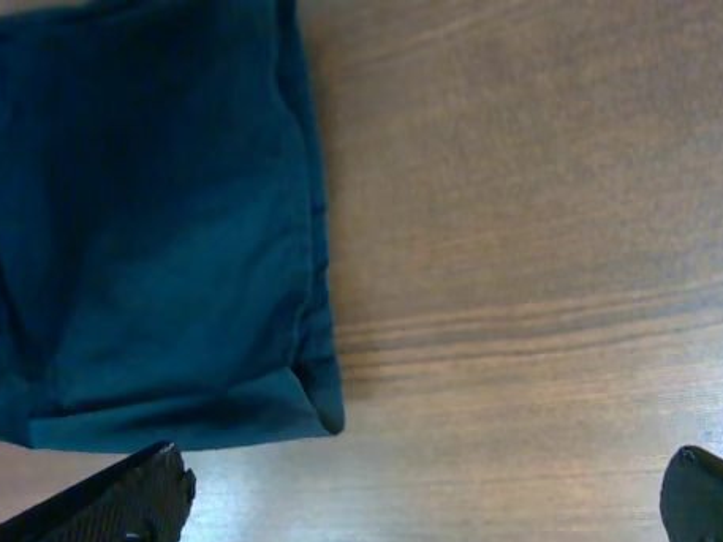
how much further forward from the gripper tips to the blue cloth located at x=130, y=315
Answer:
9.4 inches
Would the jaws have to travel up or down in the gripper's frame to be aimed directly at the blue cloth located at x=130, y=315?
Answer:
Down
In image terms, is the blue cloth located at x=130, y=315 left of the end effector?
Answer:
Yes
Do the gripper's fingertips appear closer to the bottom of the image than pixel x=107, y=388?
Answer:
Yes
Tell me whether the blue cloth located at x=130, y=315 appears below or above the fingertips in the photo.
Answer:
Above
